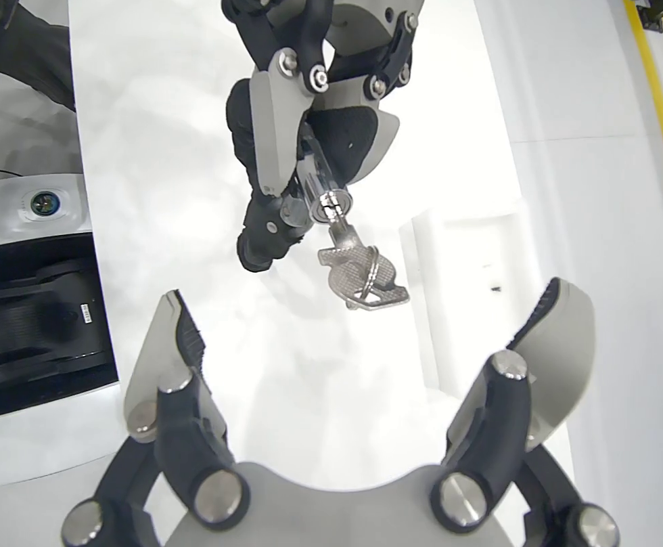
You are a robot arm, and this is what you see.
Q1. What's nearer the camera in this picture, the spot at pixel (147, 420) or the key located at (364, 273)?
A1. spot at pixel (147, 420)

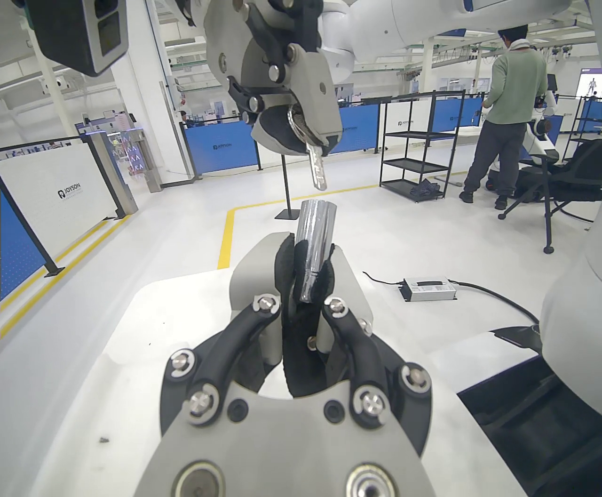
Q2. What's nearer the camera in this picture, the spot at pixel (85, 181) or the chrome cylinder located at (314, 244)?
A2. chrome cylinder located at (314, 244)

